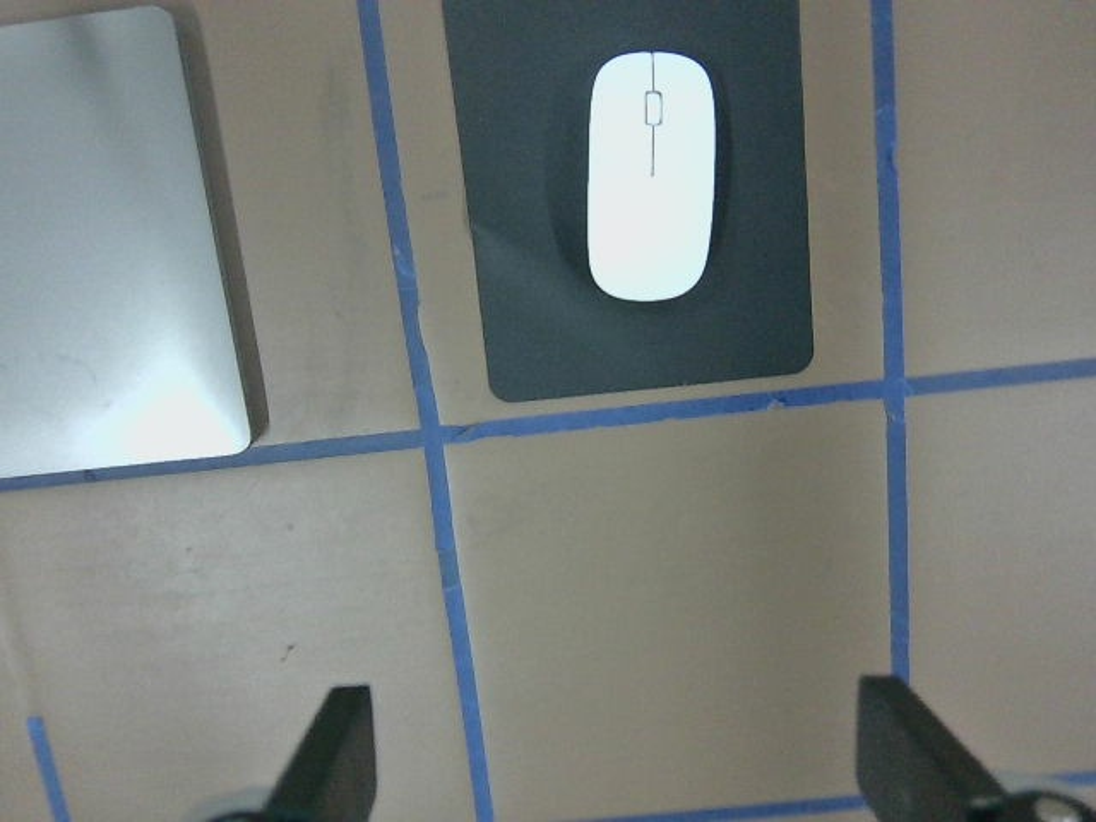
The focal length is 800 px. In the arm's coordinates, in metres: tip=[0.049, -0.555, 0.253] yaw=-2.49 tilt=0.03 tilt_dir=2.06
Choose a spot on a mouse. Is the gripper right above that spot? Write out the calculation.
Mouse: at (651, 170)
Spot straight below the gripper: (581, 461)
Error right in the image ≈ 0.033 m
Error up in the image ≈ 0.139 m
Image right, in the arm's axes = (cos(yaw), sin(yaw)) = (cos(-2.49), sin(-2.49)) = (-0.795, -0.606)
Image up, in the arm's axes = (-sin(yaw), cos(yaw)) = (0.606, -0.795)
Move = error right × image right + error up × image up = 0.033 × (-0.795, -0.606) + 0.139 × (0.606, -0.795) = (0.058, -0.131) m
Goal = tip + move = (0.049, -0.555) + (0.058, -0.131) = (0.107, -0.686) m
Length of the move = √(0.058² + (-0.131)²) = 0.143 m
Lined up (within 0.02 m)? 0.143 ≥ 0.02, so no
